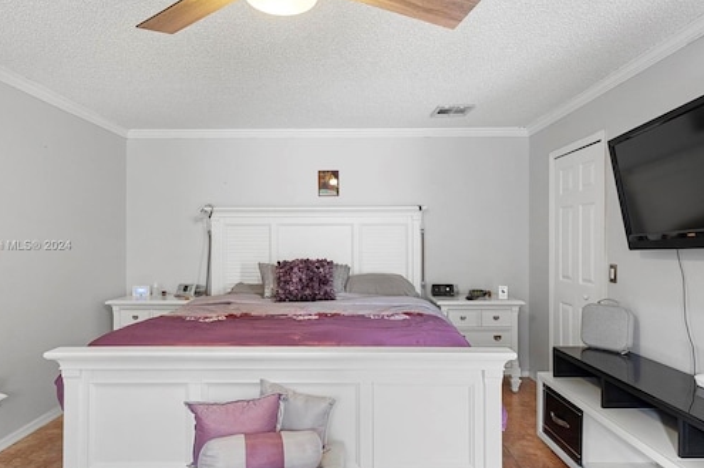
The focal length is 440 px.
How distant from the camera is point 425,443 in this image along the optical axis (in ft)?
6.60

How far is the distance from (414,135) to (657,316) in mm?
2599

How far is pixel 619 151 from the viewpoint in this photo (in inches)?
100

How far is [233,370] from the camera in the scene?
6.58 feet

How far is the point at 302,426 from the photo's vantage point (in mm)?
1794

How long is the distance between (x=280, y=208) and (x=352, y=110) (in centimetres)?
120

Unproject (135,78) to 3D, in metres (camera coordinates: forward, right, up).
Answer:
(3.04, -1.50, 1.07)

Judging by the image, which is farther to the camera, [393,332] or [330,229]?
[330,229]

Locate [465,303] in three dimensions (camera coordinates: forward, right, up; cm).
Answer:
(389, 101, -62)

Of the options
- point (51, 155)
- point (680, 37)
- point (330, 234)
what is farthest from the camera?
point (330, 234)

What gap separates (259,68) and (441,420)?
2365 millimetres

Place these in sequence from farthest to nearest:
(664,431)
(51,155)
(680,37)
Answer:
(51,155), (680,37), (664,431)

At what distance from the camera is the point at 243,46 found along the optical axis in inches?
101

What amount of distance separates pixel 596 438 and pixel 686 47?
219 centimetres

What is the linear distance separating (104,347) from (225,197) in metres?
2.53

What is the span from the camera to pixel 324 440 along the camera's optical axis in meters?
1.87

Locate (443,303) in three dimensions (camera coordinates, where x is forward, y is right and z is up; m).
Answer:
(3.89, 0.81, -0.62)

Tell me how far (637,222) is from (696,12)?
107 centimetres

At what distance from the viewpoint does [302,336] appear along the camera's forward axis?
2.31 meters

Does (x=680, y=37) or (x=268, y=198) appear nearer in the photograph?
(x=680, y=37)

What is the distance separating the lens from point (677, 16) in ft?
7.46

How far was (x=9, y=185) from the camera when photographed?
115 inches

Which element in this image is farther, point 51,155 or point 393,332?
point 51,155
